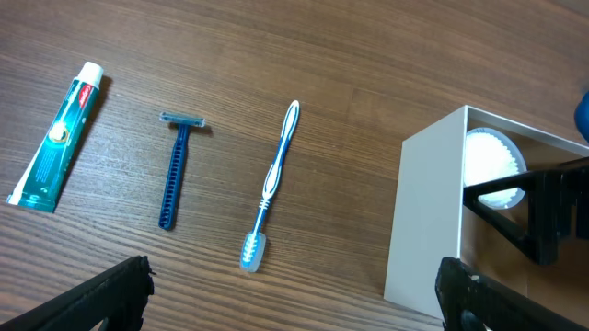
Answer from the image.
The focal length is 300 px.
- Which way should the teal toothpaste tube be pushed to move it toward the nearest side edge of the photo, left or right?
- Left.
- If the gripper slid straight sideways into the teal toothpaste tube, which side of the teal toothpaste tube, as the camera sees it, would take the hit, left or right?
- Right.
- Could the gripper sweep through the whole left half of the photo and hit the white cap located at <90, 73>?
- Yes.
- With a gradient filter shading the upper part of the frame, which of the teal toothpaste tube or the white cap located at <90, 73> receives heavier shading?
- The white cap.
